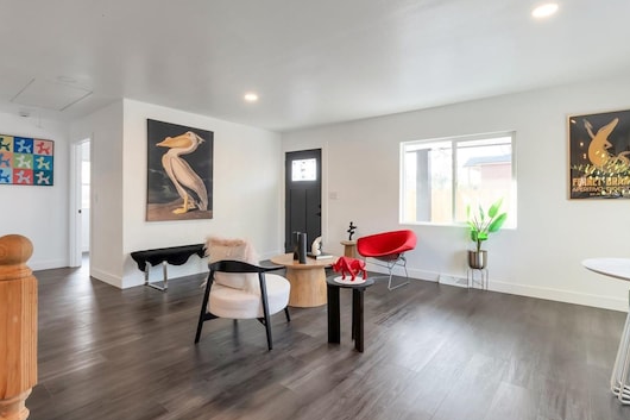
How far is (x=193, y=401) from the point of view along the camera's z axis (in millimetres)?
2010

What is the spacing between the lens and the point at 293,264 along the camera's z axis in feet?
11.3

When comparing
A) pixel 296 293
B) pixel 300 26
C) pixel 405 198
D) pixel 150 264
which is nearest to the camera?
pixel 300 26

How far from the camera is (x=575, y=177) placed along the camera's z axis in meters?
3.70

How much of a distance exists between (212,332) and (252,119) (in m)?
3.58

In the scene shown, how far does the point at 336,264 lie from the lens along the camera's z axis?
285cm

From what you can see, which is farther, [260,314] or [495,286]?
[495,286]

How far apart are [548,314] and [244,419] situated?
320 cm

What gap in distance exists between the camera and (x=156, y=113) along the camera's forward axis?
463 cm

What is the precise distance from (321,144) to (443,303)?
11.3ft

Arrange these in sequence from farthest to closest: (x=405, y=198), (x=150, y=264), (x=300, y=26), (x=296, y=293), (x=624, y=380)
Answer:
(x=405, y=198) → (x=150, y=264) → (x=296, y=293) → (x=300, y=26) → (x=624, y=380)

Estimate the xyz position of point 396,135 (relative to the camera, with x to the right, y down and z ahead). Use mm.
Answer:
(1281, -1181, 5079)

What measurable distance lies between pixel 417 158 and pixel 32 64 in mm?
4750

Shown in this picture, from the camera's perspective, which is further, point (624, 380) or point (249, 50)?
point (249, 50)

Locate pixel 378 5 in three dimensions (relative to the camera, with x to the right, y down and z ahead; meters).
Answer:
(0.44, -1.42, 2.20)

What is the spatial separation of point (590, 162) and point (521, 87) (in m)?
1.13

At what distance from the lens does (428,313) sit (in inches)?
137

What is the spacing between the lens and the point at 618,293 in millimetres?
3532

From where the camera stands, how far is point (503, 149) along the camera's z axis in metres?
4.24

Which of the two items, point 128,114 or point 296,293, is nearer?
point 296,293

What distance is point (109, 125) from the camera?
180 inches

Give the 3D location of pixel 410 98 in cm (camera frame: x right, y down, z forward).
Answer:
(127, -148, 425)

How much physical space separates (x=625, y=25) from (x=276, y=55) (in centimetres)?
282
